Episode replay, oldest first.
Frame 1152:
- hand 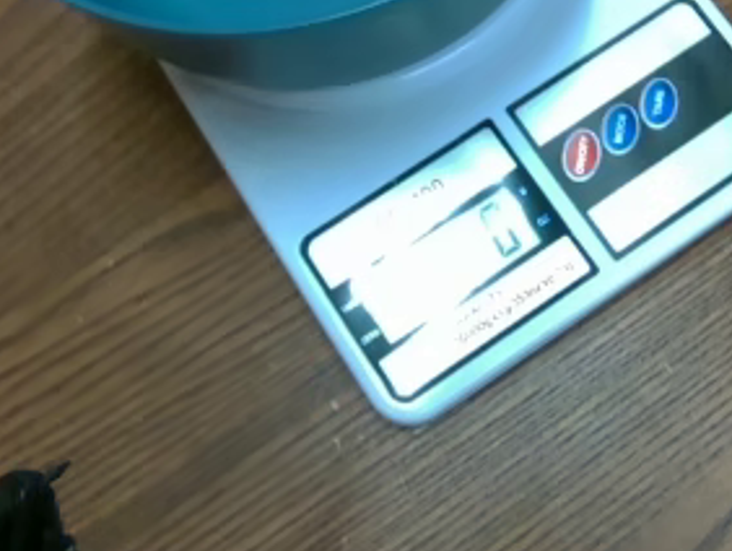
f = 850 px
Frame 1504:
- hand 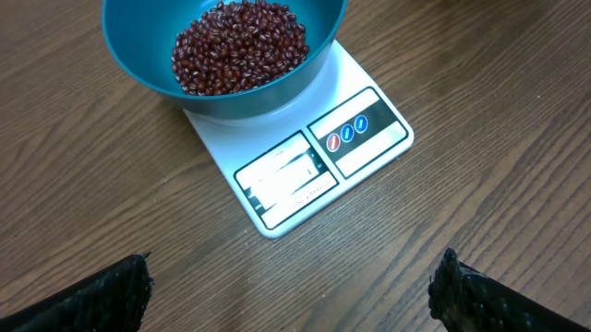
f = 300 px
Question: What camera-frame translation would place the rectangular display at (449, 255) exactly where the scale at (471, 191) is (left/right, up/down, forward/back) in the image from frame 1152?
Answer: 0.2 in to the right / 0.7 in up / 0.2 in forward.

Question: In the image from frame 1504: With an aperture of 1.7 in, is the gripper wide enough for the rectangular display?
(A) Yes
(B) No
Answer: (B) No

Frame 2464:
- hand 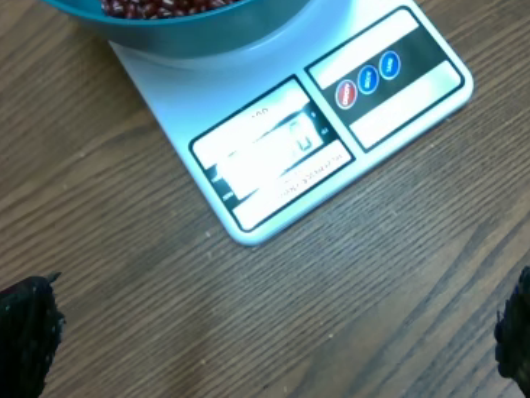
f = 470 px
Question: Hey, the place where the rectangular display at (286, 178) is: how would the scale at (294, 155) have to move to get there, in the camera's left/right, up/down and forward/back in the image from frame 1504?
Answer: 0.2 in to the left / 0.7 in down / 0.2 in back.

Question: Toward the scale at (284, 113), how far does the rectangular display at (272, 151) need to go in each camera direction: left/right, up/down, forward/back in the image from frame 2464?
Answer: 0.2 in to the right / 0.8 in up / 0.2 in forward.

